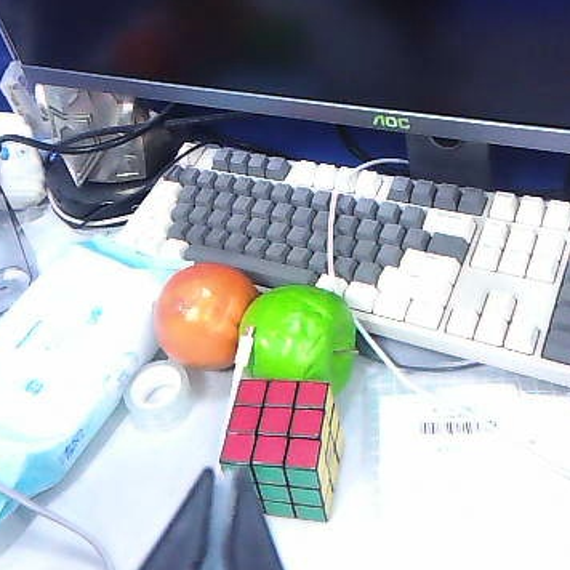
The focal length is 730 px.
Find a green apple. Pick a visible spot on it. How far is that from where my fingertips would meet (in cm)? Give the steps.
Where the fingertips would meet: pixel (223, 479), depth ~ 9.6 cm
Green apple: pixel (305, 330), depth ~ 46.0 cm
Ahead = object depth - fingertip depth = 46.0 - 9.6 = 36.4 cm
Right of the fingertips ~ 1.8 cm
Down from the fingertips ~ 4.8 cm
Distance = sqrt(ahead**2 + right**2 + down**2) = sqrt(36.4**2 + 1.8**2 + 4.8**2) = 36.8 cm
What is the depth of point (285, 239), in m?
0.57
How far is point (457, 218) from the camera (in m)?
0.55
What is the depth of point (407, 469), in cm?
44.7
